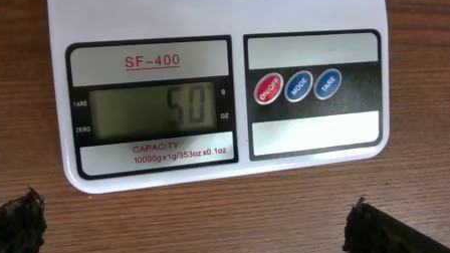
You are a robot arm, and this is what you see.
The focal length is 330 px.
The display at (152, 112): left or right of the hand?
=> left
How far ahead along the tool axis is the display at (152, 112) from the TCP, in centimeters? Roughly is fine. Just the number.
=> 5
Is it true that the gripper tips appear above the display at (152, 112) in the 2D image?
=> no
